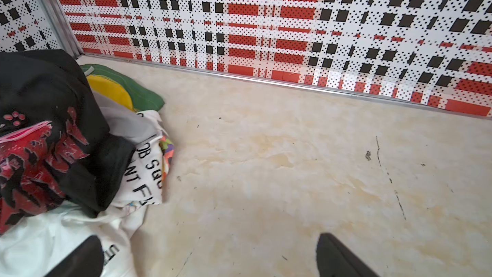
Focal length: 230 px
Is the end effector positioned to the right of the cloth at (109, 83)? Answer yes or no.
Yes.
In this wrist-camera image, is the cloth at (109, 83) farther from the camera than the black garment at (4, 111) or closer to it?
farther
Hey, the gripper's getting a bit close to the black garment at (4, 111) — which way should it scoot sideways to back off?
right
